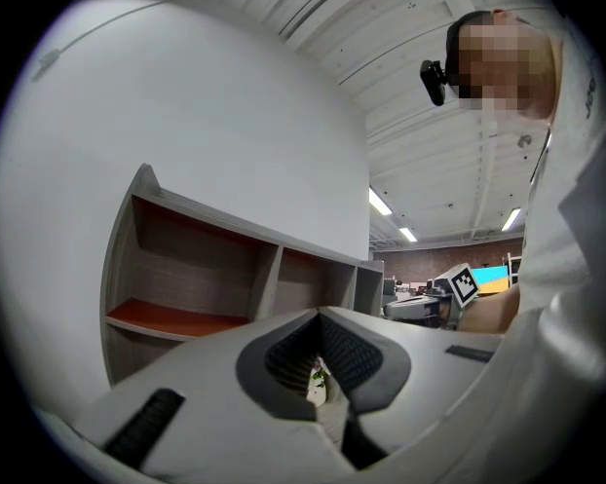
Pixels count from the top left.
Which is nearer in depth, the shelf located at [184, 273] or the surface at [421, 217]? The shelf located at [184, 273] sits closer.
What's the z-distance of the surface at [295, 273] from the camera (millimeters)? The depth is 511 mm.
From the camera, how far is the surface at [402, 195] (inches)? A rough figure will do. That's 84 in.
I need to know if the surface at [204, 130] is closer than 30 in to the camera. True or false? True
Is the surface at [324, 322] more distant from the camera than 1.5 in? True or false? True
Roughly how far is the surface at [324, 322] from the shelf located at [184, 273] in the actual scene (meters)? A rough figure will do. It comes to 0.36 m.
